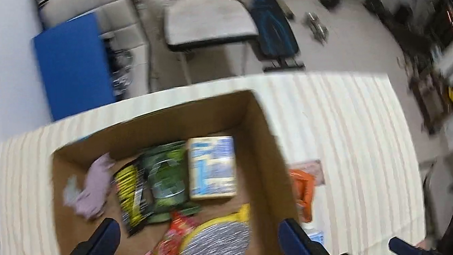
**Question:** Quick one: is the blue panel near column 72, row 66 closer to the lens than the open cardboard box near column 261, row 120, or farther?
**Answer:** Farther.

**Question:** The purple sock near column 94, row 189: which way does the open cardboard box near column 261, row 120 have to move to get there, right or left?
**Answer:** Left.

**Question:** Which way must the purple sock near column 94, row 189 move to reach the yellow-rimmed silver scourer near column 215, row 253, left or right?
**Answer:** Right.

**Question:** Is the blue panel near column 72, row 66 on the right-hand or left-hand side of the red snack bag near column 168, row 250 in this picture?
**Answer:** Left.

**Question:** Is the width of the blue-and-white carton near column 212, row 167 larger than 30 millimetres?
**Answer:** Yes.

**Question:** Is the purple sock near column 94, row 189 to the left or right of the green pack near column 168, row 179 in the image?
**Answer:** Left.

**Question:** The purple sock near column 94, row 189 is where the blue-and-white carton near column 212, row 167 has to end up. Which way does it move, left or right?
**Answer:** Left.

